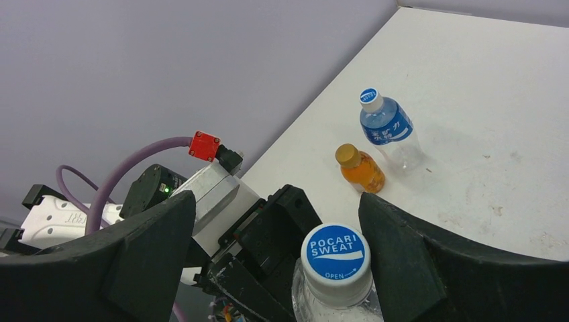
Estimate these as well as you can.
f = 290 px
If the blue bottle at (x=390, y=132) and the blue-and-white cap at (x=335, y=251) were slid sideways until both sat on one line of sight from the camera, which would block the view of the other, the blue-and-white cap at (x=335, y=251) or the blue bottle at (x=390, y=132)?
the blue-and-white cap
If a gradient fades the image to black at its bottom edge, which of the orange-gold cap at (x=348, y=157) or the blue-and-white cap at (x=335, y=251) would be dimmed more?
the blue-and-white cap
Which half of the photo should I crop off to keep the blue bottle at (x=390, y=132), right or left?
left
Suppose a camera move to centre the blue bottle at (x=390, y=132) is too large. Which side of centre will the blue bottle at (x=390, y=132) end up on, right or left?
left
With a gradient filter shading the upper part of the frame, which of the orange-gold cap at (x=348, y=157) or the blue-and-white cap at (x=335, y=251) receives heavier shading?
the orange-gold cap
